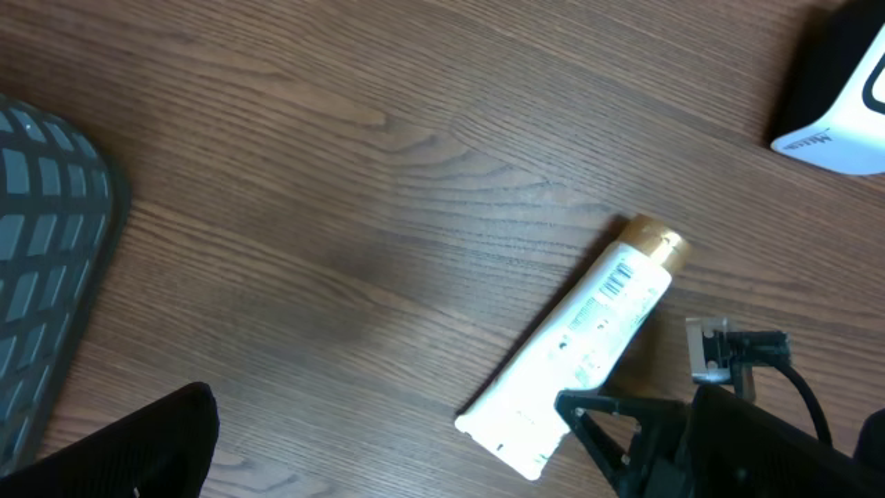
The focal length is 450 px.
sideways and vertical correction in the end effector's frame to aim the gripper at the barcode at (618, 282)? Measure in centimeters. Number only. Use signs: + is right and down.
12.6, 9.1
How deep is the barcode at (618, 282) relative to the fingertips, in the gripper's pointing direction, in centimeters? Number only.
20.9
